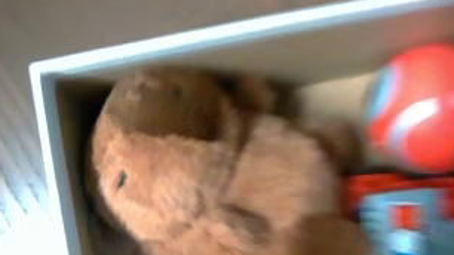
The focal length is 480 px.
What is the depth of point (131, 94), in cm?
16.6
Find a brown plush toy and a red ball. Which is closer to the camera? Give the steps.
Brown plush toy: pixel (215, 178), depth: about 16.9 cm
Red ball: pixel (436, 111), depth: about 19.2 cm
Depths: 16.9 < 19.2
Closer to the camera: brown plush toy
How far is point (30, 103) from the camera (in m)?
0.25
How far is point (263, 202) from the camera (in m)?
0.18
